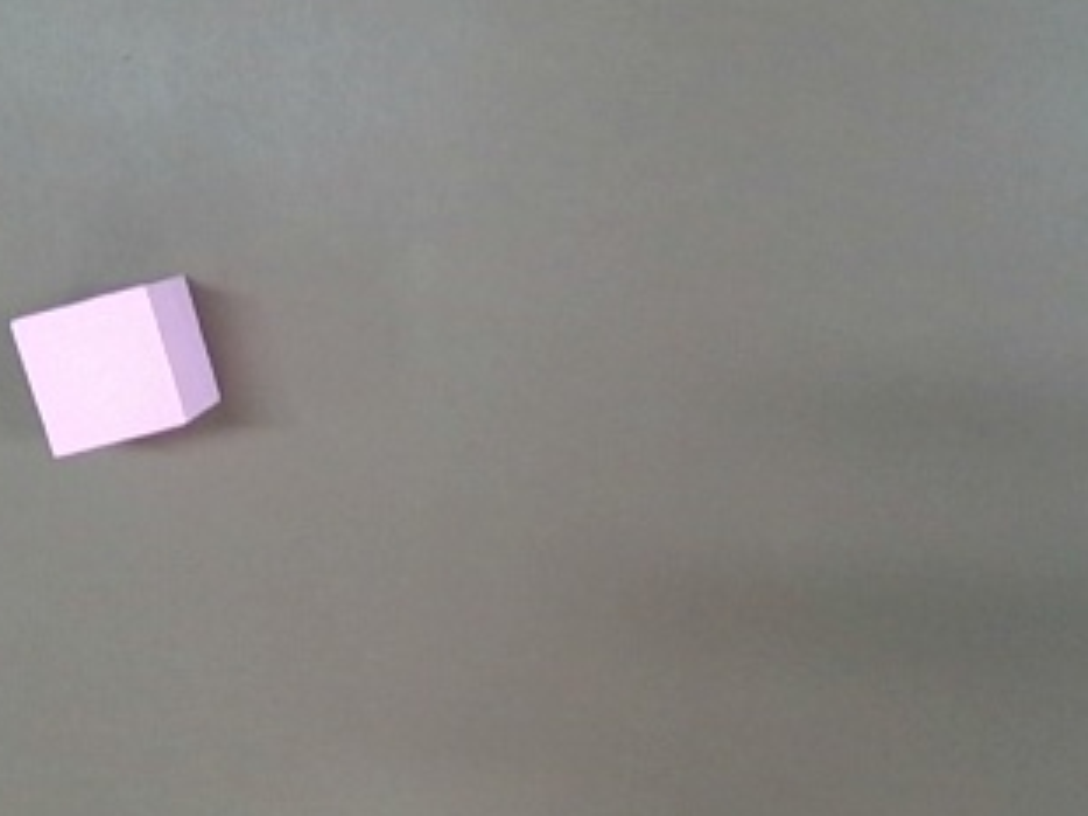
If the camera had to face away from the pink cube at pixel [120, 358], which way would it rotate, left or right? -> right
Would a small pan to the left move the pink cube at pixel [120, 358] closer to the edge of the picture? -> no
